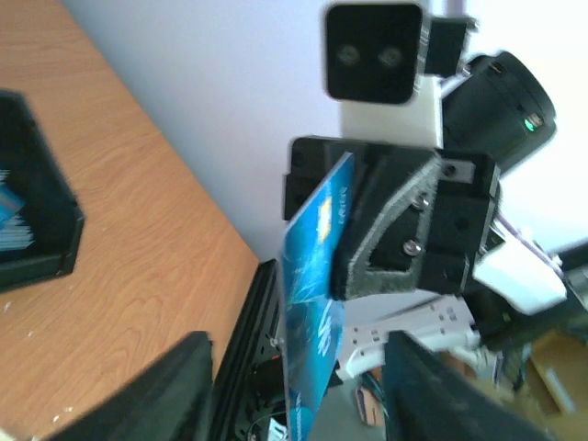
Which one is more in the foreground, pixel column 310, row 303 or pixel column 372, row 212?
pixel column 310, row 303
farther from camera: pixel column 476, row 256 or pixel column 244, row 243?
pixel column 244, row 243
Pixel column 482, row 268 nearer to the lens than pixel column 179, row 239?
yep
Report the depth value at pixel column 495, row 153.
roughly 220 mm
